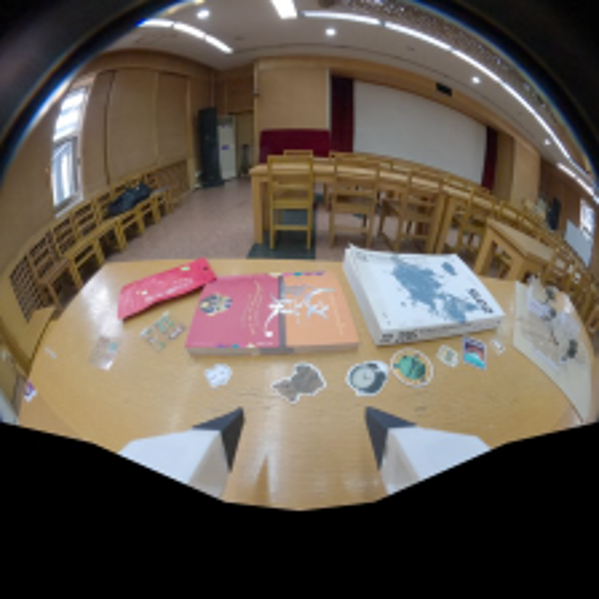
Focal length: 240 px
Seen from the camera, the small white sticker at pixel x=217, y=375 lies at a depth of 0.3 m.
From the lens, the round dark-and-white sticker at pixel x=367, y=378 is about 0.3 m away.
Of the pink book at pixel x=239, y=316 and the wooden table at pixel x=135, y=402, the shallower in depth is the wooden table.
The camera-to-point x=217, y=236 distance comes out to 2.4 m.
